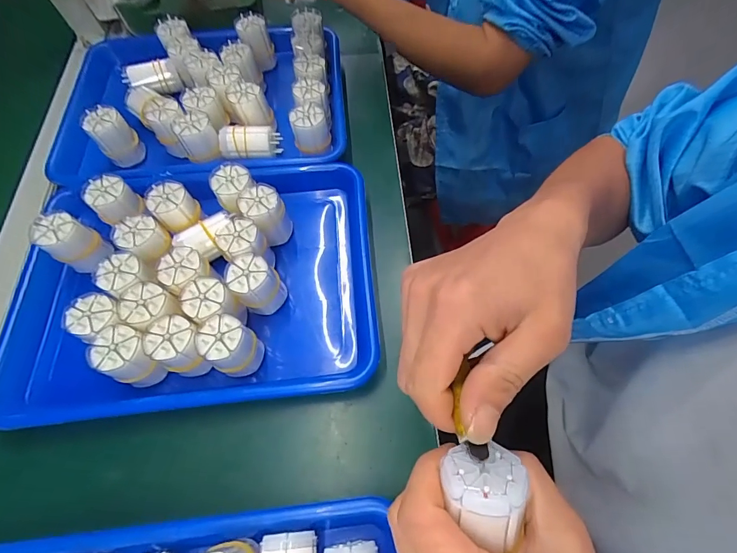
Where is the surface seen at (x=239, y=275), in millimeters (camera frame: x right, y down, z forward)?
(-109, 0, 353)

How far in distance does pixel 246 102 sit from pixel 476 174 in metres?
0.442

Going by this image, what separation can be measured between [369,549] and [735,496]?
230mm

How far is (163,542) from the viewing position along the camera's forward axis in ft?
0.992

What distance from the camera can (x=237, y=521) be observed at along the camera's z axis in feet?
0.990

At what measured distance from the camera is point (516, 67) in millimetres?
497

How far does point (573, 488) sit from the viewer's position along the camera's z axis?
38.2cm

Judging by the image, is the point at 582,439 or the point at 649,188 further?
the point at 582,439

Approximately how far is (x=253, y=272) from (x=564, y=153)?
0.607 metres

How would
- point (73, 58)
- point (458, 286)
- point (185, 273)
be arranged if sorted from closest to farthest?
point (458, 286) → point (185, 273) → point (73, 58)

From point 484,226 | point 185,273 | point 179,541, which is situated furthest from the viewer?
point 484,226

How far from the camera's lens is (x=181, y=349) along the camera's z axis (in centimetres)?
33.0

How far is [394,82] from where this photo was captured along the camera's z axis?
0.880 meters

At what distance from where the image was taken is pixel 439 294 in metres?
0.180

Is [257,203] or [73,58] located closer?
[257,203]

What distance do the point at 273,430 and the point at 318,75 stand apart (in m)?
0.383

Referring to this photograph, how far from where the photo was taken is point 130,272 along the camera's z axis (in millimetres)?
364

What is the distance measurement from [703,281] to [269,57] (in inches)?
21.97

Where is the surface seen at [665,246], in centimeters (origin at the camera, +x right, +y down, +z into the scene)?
(22.4, -2.2, 28.2)

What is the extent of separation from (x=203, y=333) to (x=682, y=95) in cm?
43.4

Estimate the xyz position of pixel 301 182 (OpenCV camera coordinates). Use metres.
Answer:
(-0.074, -0.106, 0.457)

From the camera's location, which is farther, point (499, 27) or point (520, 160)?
point (520, 160)

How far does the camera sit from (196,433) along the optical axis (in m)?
0.354
